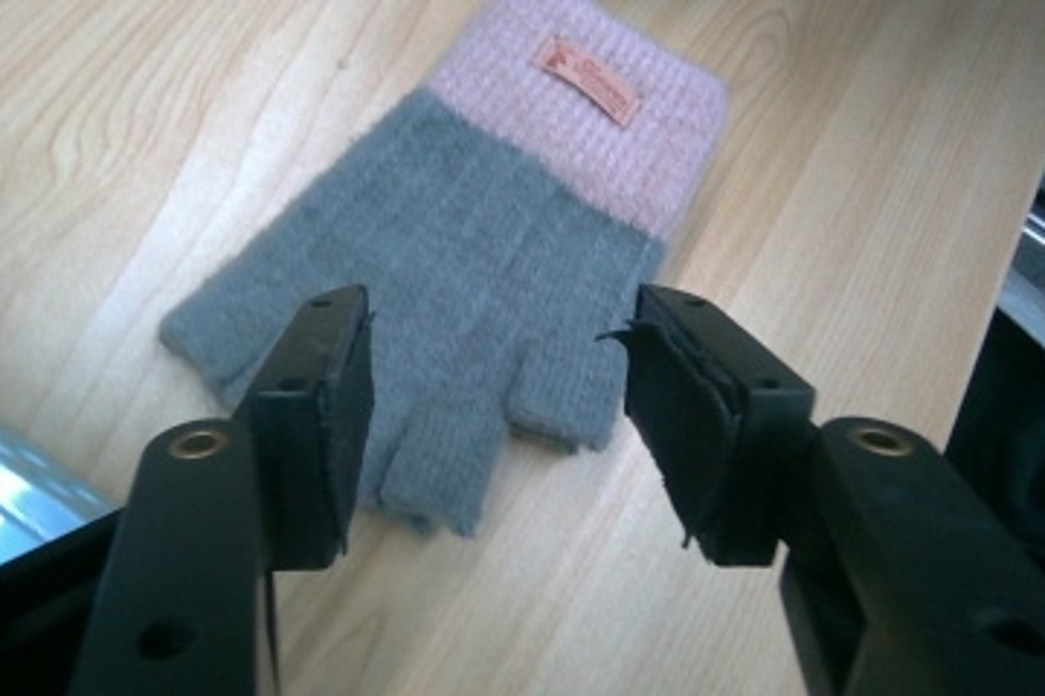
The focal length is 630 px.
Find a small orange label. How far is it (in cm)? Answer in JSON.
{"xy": [590, 79], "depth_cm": 17.4}
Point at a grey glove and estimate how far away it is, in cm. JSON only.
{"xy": [471, 291], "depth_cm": 18.7}
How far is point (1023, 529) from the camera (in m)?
0.202
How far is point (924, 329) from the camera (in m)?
0.213
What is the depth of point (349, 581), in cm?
16.5
